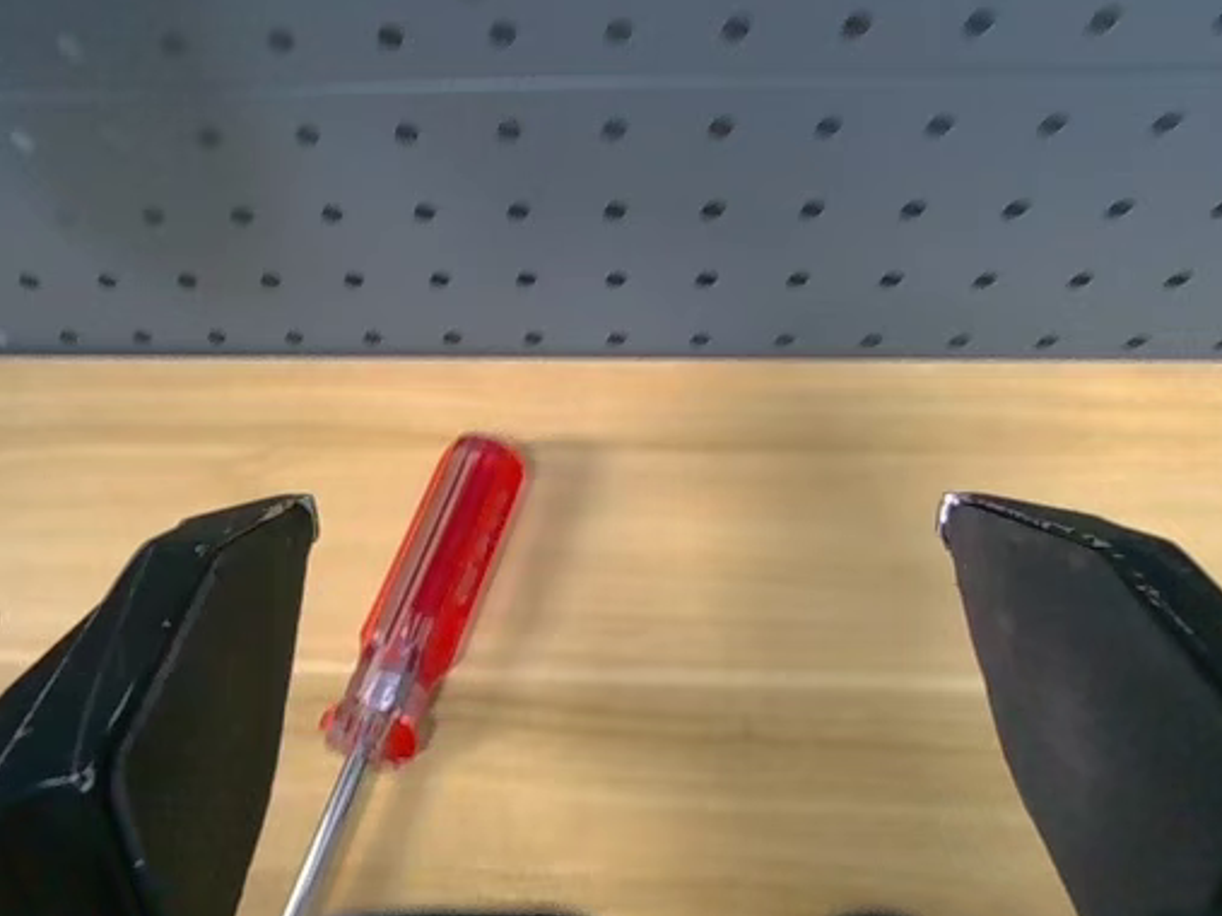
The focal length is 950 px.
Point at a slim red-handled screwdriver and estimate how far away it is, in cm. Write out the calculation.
Position in the image: (418, 623)
Opposite edges: (329, 711), (417, 750)
Size in pixels = sqrt((417 - 329)^2 + (750 - 711)^2) = 96 px
True size: about 2.3 cm
Distance from the camera = focal length * true size / size in pixels = 950 * 2.3 / 96 = 22.8 cm
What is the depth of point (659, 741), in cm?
21.5
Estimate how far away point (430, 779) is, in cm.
21.3
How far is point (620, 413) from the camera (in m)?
0.269
